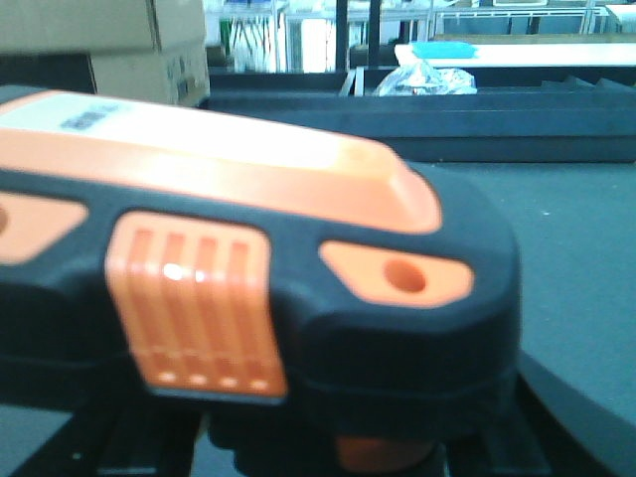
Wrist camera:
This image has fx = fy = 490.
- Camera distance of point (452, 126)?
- Around 73.0 centimetres.
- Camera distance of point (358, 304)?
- Around 6.0 centimetres.
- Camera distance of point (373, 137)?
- Around 74.6 centimetres.
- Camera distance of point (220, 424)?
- Around 8.2 centimetres.
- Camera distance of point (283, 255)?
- Around 6.4 centimetres.
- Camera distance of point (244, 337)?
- Around 6.4 centimetres.
